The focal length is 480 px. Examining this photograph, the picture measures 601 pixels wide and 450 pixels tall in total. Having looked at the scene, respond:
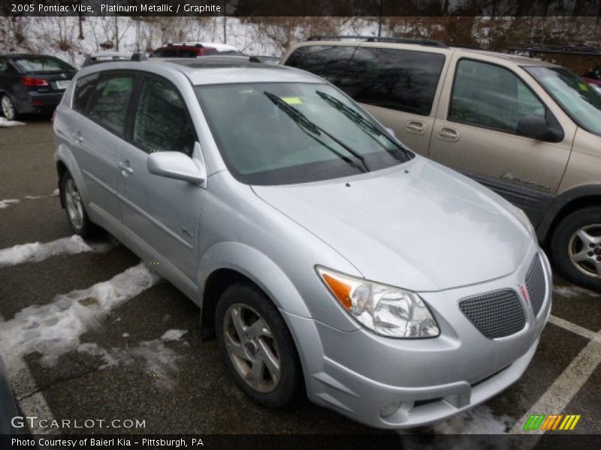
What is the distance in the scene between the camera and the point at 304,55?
568cm

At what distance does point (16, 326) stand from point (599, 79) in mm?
13281

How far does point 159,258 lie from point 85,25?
23.2m

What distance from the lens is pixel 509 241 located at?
240cm

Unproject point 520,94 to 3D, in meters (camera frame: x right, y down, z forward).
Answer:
(1.92, -1.14, 4.13)

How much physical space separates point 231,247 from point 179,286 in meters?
0.80

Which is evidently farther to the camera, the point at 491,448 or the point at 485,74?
the point at 485,74

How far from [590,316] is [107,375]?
3299 millimetres

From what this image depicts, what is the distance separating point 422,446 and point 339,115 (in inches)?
83.0

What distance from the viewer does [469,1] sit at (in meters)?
21.4

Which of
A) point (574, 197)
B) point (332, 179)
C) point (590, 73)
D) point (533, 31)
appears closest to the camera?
point (332, 179)

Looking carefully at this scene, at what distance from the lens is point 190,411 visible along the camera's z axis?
8.00 ft

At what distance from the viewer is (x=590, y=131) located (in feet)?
12.4

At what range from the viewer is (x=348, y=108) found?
3479 millimetres

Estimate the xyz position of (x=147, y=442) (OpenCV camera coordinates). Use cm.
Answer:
(-73, 104, 226)

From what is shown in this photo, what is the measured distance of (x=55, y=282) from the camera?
12.0 feet

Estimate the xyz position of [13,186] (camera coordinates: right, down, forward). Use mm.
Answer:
(-3660, -493, 6051)

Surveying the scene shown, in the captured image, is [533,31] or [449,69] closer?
[449,69]

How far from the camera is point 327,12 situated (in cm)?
2552

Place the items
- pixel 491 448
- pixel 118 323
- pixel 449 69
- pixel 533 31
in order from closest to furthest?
pixel 491 448, pixel 118 323, pixel 449 69, pixel 533 31

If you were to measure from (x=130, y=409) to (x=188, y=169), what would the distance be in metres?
1.28

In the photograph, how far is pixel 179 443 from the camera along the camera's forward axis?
2.26 m

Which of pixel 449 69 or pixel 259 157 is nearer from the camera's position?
pixel 259 157
